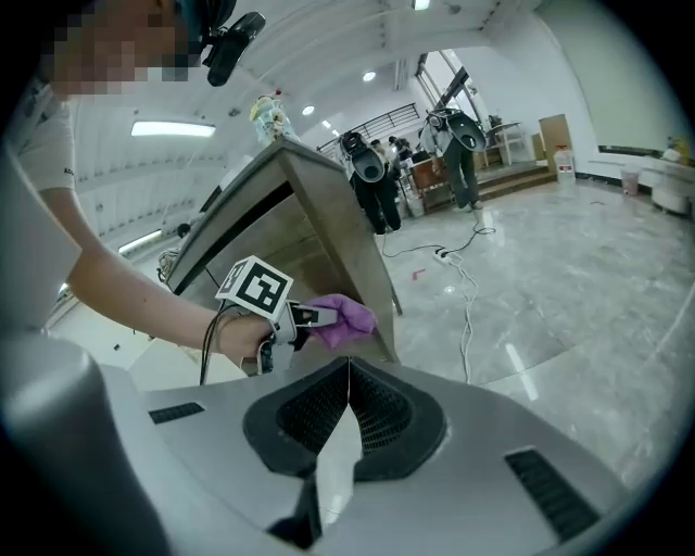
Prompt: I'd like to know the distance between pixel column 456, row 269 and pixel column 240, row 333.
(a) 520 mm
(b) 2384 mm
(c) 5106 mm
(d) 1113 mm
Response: d

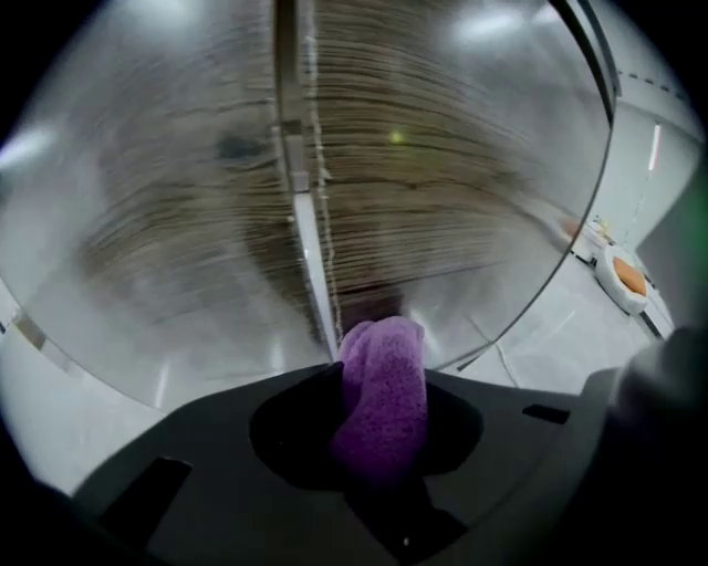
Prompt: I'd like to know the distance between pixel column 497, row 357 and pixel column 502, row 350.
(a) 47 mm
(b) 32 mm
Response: a

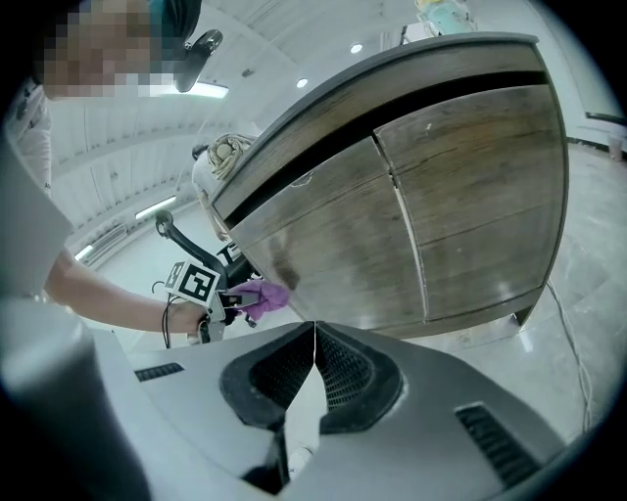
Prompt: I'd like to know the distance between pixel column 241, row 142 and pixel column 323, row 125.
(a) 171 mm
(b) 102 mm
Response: a

